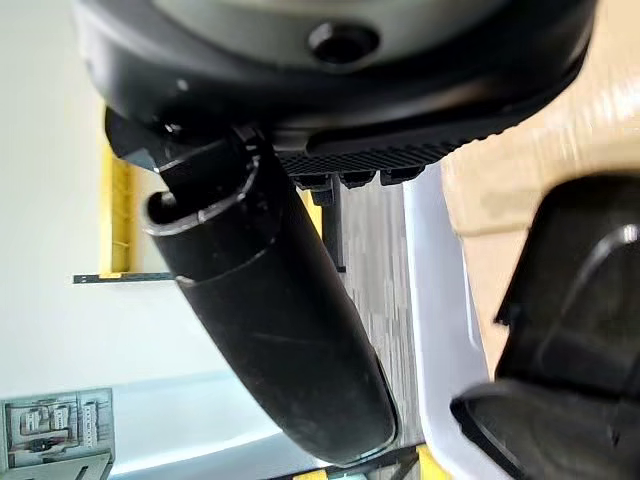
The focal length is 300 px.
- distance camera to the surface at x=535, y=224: 11.1 inches
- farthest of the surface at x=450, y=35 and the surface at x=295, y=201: the surface at x=295, y=201
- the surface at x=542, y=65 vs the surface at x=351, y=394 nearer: the surface at x=542, y=65
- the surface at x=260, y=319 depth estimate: 2.6 inches
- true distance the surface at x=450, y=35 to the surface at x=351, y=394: 3.2 inches
